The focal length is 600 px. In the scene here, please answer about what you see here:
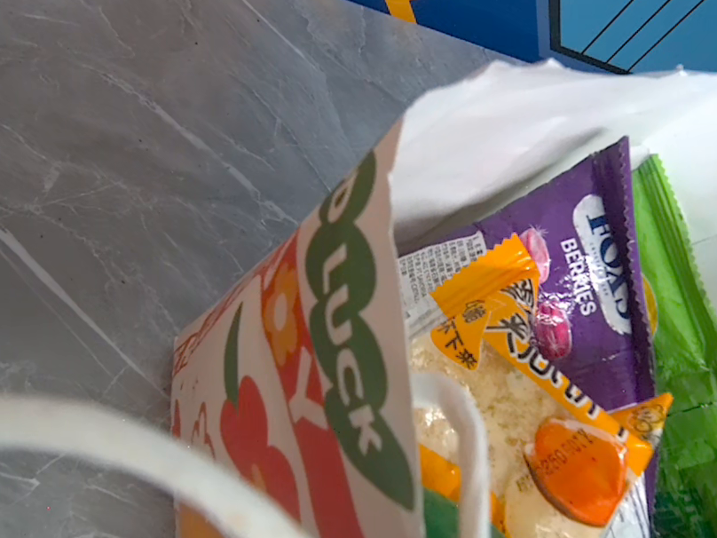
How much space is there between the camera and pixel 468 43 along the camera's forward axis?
1.884 feet

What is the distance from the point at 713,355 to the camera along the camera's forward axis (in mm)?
197

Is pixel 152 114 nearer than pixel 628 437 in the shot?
No

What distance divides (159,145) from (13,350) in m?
0.143

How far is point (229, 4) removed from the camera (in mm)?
462

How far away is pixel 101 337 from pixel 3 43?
0.177 meters

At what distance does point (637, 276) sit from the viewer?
0.179 metres

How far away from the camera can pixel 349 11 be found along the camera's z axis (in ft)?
1.696

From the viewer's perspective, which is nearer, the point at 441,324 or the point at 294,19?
the point at 441,324

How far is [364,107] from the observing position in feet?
1.574

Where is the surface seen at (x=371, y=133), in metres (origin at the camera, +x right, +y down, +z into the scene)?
(0.012, -0.098, 0.471)

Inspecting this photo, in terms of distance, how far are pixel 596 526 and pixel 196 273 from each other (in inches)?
10.70

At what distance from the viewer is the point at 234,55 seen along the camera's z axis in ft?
1.458

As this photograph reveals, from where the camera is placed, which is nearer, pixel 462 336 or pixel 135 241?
pixel 462 336

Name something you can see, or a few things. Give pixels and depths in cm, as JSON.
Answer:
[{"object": "orange packet", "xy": [543, 368], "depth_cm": 16.9}, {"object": "purple packet", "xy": [594, 293], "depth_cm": 18.2}, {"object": "bright green packet", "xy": [713, 515], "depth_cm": 18.7}]

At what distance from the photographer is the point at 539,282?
0.607 feet

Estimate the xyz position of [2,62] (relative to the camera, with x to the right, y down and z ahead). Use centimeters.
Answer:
(-20.1, -10.9, 37.0)

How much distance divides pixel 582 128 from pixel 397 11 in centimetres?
42.7
